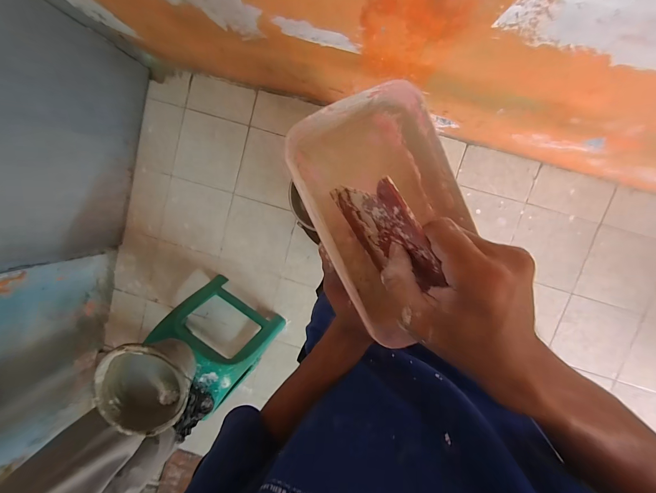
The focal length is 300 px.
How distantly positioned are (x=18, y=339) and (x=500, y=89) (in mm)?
1679

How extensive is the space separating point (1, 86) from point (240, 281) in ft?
3.389

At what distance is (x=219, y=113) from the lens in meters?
1.294

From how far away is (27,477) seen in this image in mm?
754

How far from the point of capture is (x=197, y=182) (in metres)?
1.344

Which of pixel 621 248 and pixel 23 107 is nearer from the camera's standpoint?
pixel 23 107

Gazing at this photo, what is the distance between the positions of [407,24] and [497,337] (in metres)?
0.643

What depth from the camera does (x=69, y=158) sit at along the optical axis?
1.164m

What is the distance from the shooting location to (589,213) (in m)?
1.192

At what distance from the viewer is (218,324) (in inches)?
55.52

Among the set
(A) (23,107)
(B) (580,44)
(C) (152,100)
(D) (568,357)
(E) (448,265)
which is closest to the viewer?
(E) (448,265)

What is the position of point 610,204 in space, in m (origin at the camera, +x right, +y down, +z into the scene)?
(1.135, -0.169, 1.191)

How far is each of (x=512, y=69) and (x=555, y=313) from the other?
3.295ft

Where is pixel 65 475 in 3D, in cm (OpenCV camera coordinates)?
(-71.5, 62.2, 80.7)

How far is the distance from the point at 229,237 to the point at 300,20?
908 millimetres

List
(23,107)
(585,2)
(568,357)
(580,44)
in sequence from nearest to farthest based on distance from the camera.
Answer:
1. (585,2)
2. (580,44)
3. (23,107)
4. (568,357)

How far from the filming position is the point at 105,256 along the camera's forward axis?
131.5 cm

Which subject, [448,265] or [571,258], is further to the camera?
[571,258]

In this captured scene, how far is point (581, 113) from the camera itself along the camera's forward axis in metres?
0.733

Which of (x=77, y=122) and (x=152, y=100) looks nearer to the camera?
(x=77, y=122)

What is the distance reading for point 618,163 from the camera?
98.5cm

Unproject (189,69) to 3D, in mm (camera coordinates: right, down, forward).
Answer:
(-604, -771, 1290)

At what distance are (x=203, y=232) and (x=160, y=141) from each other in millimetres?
457
